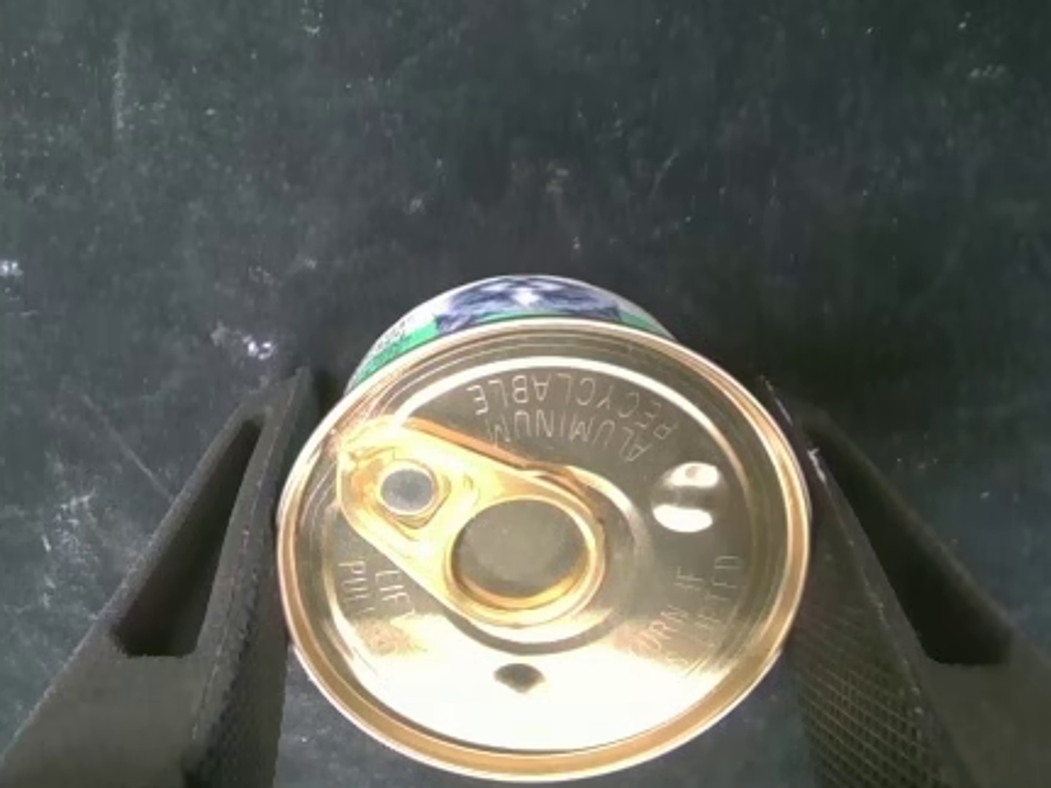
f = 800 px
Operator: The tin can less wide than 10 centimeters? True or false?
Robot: true
